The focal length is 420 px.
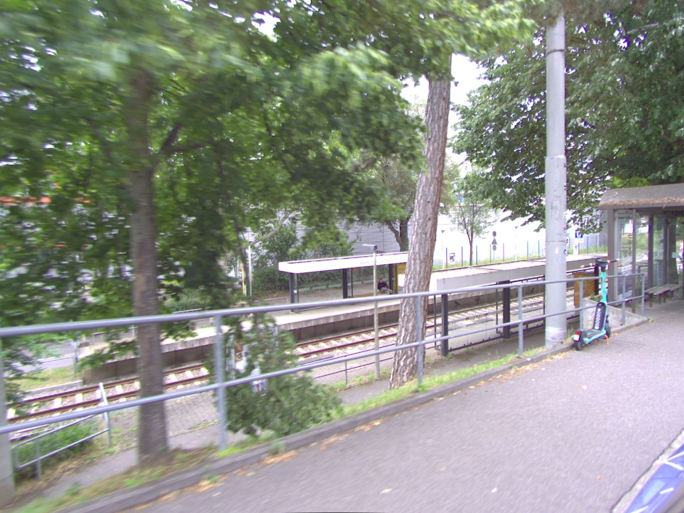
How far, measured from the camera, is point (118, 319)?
5.39m

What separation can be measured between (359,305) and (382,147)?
21552 millimetres

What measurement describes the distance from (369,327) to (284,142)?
21.6 meters

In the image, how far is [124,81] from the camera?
1763 millimetres

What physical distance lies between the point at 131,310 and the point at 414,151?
11.2 ft

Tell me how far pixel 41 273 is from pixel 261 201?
228cm

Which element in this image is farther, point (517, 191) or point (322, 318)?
point (322, 318)

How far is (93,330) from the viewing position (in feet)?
79.2

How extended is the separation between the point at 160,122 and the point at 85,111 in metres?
0.49

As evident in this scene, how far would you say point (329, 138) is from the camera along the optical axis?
2.86 m

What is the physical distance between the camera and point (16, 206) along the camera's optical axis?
11.1 feet

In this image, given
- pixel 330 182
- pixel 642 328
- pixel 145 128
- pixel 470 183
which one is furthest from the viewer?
pixel 470 183

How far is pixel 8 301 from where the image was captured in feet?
11.9

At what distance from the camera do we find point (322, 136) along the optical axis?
2.82 metres

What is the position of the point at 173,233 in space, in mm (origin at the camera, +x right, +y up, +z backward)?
(-1697, 224, -4246)

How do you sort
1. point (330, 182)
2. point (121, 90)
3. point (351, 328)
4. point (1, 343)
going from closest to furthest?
point (121, 90), point (330, 182), point (1, 343), point (351, 328)

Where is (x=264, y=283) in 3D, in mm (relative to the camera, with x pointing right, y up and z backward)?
(-6354, -2137, -34814)

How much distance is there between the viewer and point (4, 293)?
322 cm

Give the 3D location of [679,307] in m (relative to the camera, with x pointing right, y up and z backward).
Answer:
(8.01, -1.16, -10.17)

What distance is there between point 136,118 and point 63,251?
4.54ft

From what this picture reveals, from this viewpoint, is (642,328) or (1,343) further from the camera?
(1,343)

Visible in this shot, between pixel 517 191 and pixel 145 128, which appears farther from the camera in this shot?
pixel 517 191

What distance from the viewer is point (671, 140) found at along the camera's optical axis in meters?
12.0
